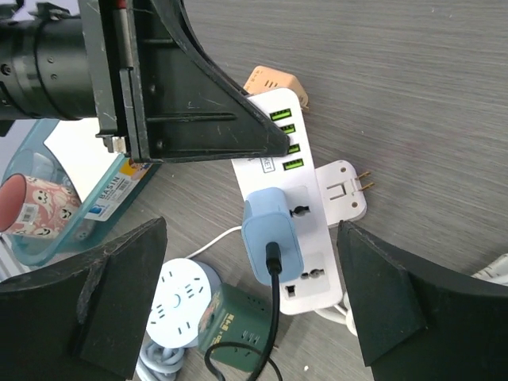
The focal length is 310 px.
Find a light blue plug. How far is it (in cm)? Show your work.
Position in the image: (267, 224)
Opposite edges: (245, 243), (295, 230)
Span in the image = sqrt((295 - 245)^2 + (243 - 230)^2) = 52 px
True span ≈ 2.7 cm
Distance from the camera = focal length * true span / span in the image = 310 * 2.7 / 52 = 16.1 cm
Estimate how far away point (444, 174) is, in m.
0.294
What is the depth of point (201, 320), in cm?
31.7
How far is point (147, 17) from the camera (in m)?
0.155
